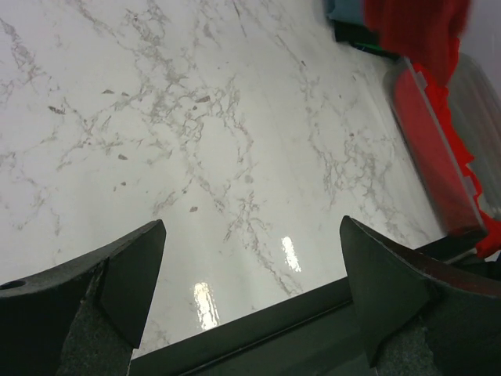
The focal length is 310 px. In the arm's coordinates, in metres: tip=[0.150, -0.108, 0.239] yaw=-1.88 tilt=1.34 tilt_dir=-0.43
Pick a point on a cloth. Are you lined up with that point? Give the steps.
Cloth: at (419, 30)
Spot straight below the gripper: (160, 285)
Offset right in the picture ~ 0.249 m
Offset up in the picture ~ 0.303 m
Picture right, in the arm's axes = (cos(yaw), sin(yaw)) = (cos(-1.88), sin(-1.88)) = (-0.304, -0.953)
Picture up, in the arm's axes = (-sin(yaw), cos(yaw)) = (0.953, -0.304)
Move = offset right * picture right + offset up * picture up = 0.249 * (-0.304, -0.953) + 0.303 * (0.953, -0.304) = (0.213, -0.329) m
Target = tip + move = (0.150, -0.108) + (0.213, -0.329) = (0.363, -0.437) m
Length of the move = sqrt(0.213**2 + (-0.329)**2) = 0.392 m
Lined up (within 0.02 m)? 0.392 >= 0.02, so no
